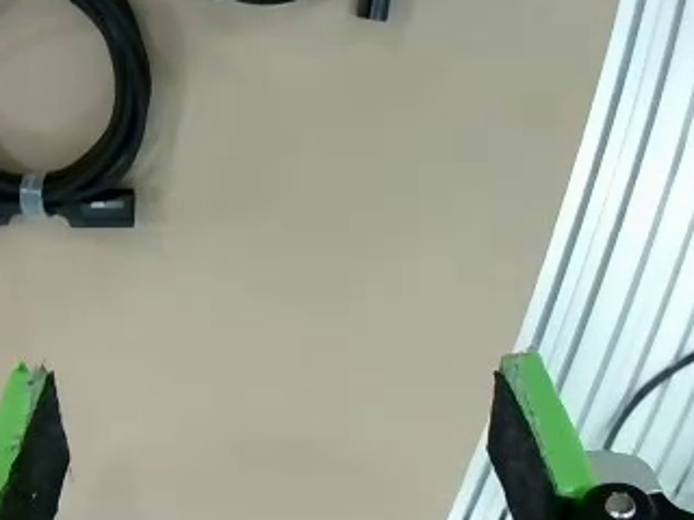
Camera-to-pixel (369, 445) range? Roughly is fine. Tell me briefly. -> I'd say 407 mm.
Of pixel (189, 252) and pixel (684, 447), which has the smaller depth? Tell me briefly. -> pixel (189, 252)
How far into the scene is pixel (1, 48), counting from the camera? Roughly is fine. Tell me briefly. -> The camera is 327 mm from pixel (1, 48).
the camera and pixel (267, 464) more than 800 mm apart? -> no
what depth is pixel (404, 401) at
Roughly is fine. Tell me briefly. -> Looks like 400 mm.
